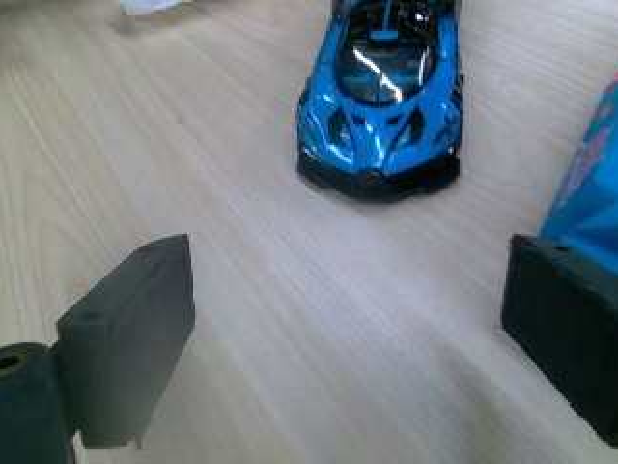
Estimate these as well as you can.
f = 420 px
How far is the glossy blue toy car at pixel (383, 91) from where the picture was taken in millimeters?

171

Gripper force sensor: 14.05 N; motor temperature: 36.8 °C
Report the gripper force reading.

The gripper force reading is 14.05 N.

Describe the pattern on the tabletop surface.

Light wood grain

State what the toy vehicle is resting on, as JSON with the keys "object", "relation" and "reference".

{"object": "toy car", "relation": "on", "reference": "table"}

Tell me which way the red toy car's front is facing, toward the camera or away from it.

The car is blue, facing the camera.

